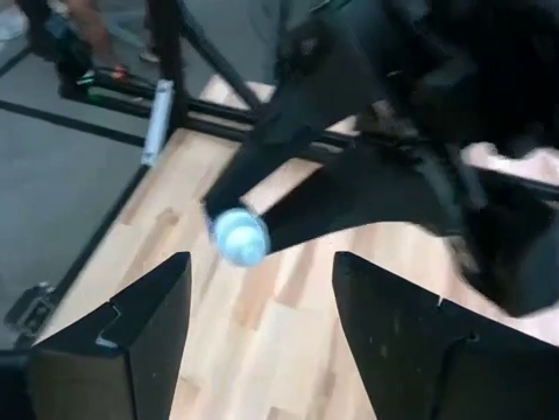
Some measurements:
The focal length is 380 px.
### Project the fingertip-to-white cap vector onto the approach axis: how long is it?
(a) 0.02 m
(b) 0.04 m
(a) 0.02 m

